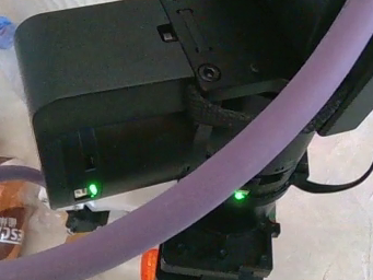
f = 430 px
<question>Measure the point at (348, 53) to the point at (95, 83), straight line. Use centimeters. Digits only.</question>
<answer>7</answer>
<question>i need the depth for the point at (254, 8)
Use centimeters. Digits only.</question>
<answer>15</answer>
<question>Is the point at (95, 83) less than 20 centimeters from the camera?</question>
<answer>Yes.</answer>
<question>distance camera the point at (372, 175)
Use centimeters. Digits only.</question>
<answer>37</answer>
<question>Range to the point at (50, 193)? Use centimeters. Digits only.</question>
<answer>14</answer>
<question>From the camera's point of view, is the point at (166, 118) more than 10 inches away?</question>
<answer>No.</answer>
